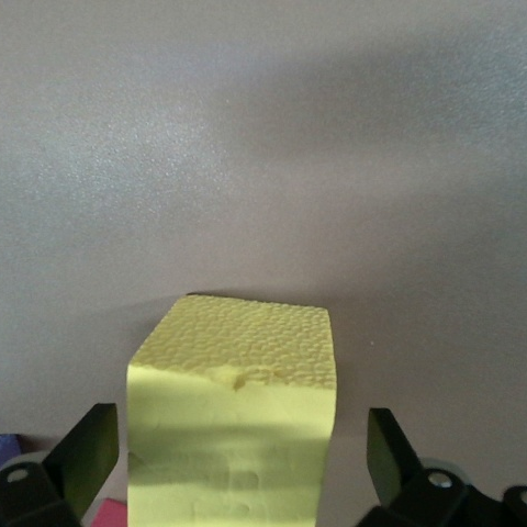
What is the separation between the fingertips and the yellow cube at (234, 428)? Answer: 1.8 inches
